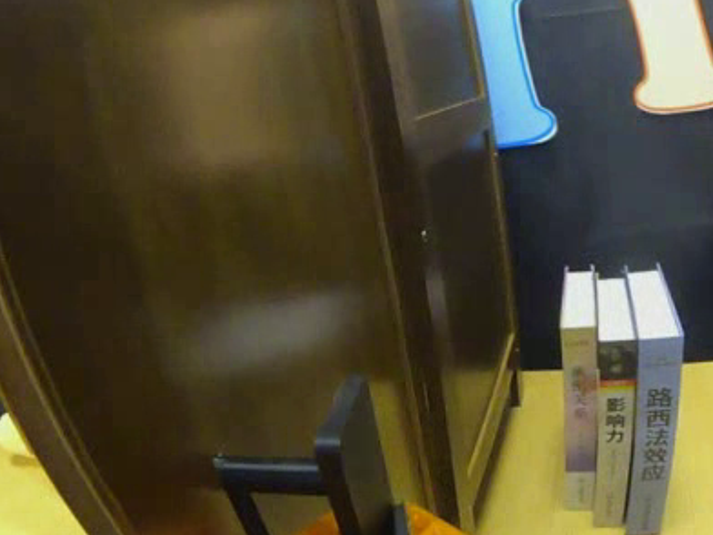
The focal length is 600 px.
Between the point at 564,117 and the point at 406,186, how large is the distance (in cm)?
59.2

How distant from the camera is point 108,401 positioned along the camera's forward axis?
10.4 centimetres

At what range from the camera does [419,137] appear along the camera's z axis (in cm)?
35.3

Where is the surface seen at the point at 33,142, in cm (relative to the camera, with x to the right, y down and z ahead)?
(-5.8, -2.4, 9.0)

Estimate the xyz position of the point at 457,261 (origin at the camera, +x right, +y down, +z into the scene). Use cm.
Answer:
(7.5, -0.5, 42.7)

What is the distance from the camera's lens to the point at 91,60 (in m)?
0.10

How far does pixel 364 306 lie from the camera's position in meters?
0.28

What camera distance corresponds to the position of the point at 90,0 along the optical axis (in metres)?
0.10

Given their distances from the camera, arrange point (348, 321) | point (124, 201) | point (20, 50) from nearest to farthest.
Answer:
1. point (20, 50)
2. point (124, 201)
3. point (348, 321)

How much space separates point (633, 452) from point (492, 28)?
67.9cm

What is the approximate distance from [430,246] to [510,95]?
55.5 cm

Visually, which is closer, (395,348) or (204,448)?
(204,448)

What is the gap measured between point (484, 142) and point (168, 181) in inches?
18.78

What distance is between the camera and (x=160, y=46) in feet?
0.43

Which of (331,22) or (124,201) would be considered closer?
(124,201)

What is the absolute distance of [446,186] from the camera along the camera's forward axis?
1.354 ft

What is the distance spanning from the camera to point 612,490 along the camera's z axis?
0.46 meters

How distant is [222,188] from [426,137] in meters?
0.24

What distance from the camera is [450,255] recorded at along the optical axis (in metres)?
0.41

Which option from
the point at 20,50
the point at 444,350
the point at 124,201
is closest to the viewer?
the point at 20,50

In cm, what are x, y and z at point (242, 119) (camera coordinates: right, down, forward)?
(-3.6, -5.3, 17.6)

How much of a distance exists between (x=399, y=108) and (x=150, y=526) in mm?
278
